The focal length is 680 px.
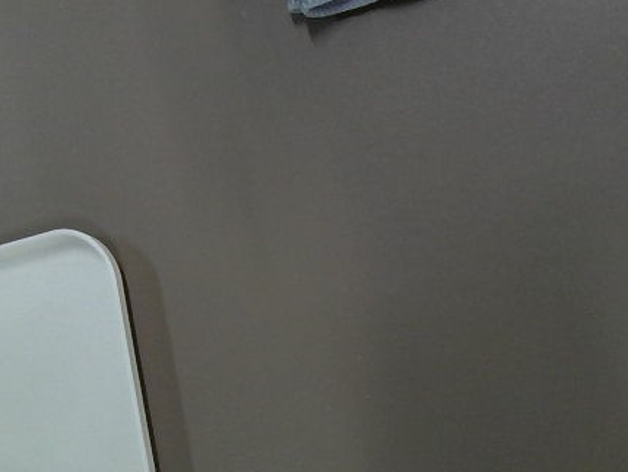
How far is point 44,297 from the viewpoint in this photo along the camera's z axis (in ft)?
1.303

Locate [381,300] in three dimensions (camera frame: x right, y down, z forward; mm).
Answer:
(33, 32, 330)

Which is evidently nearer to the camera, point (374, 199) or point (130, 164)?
point (374, 199)

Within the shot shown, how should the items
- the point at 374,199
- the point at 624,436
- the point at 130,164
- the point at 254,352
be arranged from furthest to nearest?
the point at 130,164 > the point at 254,352 > the point at 374,199 > the point at 624,436

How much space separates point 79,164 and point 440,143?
206mm

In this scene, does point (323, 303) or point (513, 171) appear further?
point (323, 303)

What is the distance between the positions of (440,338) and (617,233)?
0.308ft

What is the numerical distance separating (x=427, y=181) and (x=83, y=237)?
18.9cm

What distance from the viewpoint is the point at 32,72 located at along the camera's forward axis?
40.6 cm

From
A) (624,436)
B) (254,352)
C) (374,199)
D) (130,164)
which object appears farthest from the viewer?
(130,164)

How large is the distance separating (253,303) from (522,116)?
0.163 m

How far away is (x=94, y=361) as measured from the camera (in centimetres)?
38.5

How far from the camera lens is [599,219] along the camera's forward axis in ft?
0.968

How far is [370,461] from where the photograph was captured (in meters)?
0.331

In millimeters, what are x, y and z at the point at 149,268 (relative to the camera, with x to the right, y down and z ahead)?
(-89, 18, 376)

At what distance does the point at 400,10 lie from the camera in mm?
329

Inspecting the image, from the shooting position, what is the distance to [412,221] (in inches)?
12.81

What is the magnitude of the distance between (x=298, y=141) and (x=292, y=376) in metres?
0.120

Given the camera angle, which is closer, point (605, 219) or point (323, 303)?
point (605, 219)

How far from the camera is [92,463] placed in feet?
1.259

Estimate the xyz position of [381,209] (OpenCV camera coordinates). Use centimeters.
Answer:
(3.3, -1.3, 33.1)

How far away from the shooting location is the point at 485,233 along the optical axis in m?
0.313

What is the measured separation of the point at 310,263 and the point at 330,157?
55mm
